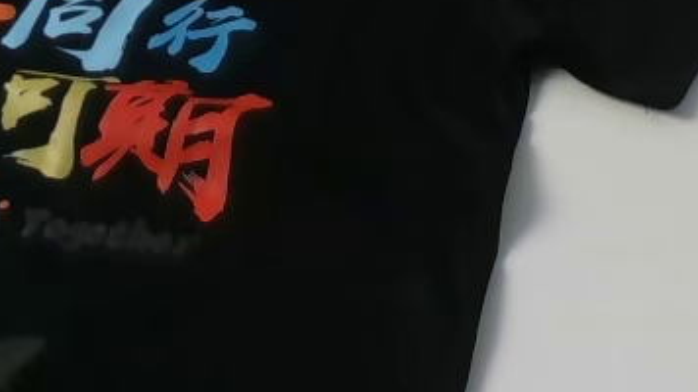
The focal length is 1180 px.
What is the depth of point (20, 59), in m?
0.501
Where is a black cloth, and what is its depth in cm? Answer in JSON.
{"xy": [208, 30], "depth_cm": 51.2}
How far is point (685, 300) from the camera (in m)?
0.418
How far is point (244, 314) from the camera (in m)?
0.419
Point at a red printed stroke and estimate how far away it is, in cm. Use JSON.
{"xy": [200, 132], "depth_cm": 47.3}
